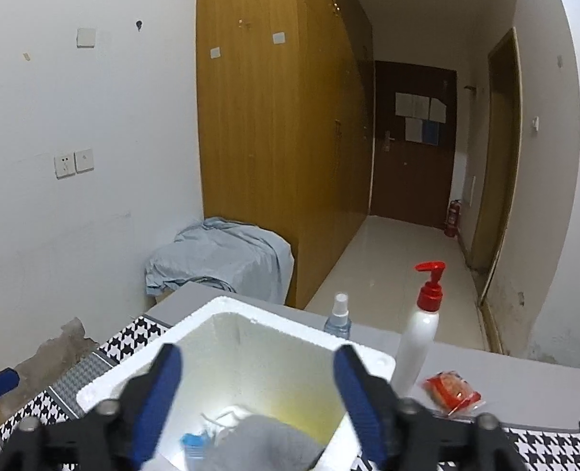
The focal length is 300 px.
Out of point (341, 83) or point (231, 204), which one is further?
point (341, 83)

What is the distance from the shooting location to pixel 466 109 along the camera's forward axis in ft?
9.41

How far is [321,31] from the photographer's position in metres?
1.38

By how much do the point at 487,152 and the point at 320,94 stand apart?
5.706ft

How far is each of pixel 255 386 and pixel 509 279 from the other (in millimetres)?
1801

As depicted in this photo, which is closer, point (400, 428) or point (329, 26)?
point (400, 428)

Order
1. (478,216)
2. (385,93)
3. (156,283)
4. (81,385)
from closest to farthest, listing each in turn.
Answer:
(81,385) < (156,283) < (478,216) < (385,93)

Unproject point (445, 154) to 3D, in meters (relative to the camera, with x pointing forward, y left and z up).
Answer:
(3.178, -1.920, 1.040)

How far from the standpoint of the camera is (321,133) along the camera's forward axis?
1.59 m

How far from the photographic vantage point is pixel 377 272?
7.583ft

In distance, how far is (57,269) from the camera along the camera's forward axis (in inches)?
33.42

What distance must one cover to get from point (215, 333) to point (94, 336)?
115.3cm

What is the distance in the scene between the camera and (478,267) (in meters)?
2.36

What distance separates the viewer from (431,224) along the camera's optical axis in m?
3.51

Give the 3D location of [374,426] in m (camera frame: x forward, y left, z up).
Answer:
(0.068, -0.026, -0.053)

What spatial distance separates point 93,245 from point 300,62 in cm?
121.0

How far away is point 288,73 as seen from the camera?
3.975 feet

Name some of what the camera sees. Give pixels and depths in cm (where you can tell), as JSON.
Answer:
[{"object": "white foam box", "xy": [103, 392]}, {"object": "small spray bottle", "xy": [337, 318], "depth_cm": 35.9}, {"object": "crumpled grey cloth", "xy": [257, 464]}, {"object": "red snack packet", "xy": [453, 392], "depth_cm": 31.4}]
